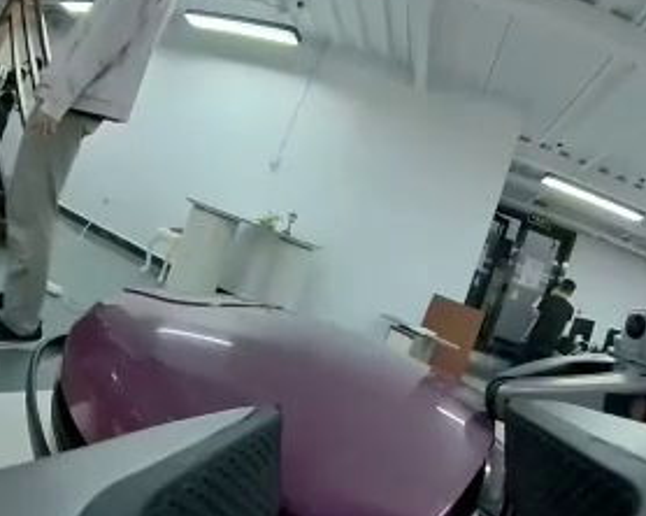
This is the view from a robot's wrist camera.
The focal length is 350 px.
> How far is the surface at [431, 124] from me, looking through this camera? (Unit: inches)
109.6 in
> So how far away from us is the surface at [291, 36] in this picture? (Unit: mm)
2465 mm
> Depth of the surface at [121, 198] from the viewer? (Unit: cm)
350.8 cm
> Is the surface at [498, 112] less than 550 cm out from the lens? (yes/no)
yes
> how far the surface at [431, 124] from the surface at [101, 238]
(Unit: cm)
341.0 cm
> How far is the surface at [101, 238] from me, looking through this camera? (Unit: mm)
3442 mm
